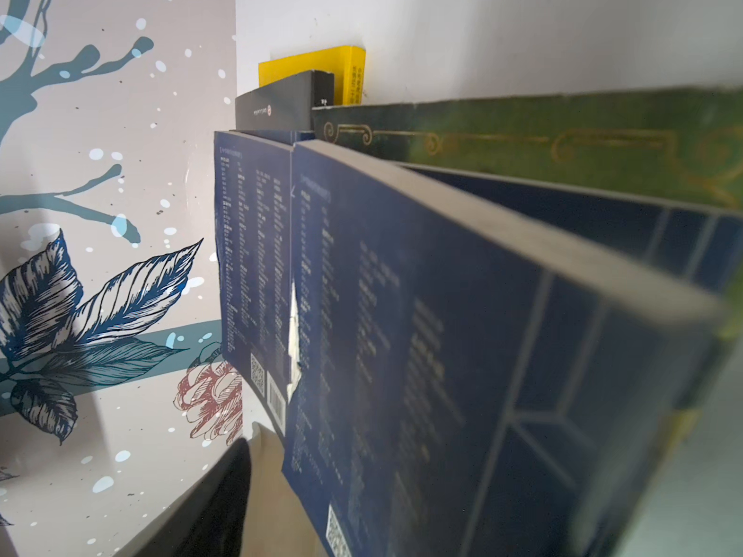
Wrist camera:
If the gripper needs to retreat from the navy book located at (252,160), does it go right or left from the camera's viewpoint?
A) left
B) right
B
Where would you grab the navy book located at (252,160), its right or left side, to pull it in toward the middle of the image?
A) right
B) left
A
